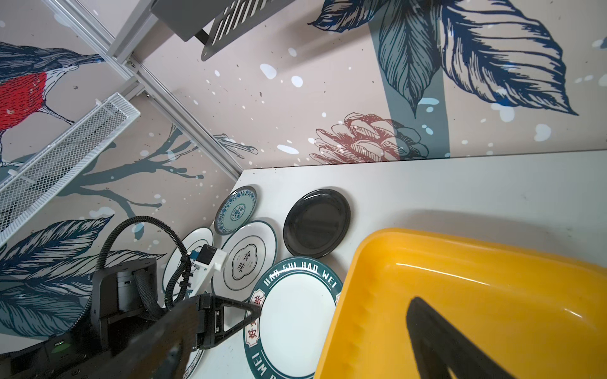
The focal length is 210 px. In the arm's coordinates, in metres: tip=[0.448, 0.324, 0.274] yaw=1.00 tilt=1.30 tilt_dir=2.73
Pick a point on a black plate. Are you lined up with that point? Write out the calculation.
Black plate: pixel (317, 223)
Where the gripper would land, going straight down: (406, 376)
Offset right in the picture ≈ -0.101 m
Offset up in the picture ≈ 0.237 m
Picture right, in the arm's axes = (cos(yaw), sin(yaw)) = (cos(1.00), sin(1.00)) = (0.540, 0.841)
Picture up, in the arm's axes = (-sin(yaw), cos(yaw)) = (-0.841, 0.540)
Move = offset right × picture right + offset up × picture up = -0.101 × (0.540, 0.841) + 0.237 × (-0.841, 0.540) = (-0.254, 0.043) m
Target = tip + move = (0.448, 0.324) + (-0.254, 0.043) = (0.194, 0.367) m
Distance to move = √((-0.254)² + 0.043²) = 0.258 m
Lined up (within 0.02 m)? 0.258 ≥ 0.02, so no
